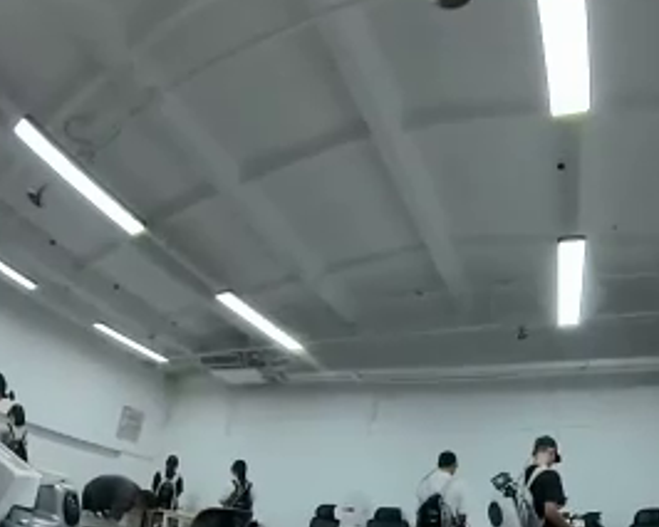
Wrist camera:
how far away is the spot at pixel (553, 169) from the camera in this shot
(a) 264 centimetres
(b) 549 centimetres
(a)
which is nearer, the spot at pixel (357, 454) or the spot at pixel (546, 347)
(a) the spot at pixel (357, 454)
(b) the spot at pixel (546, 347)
(b)
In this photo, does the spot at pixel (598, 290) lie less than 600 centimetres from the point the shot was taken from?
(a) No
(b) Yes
(b)
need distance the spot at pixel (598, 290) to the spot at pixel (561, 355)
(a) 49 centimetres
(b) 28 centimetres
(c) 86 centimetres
(c)
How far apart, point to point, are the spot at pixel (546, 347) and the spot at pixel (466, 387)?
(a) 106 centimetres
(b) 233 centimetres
(a)
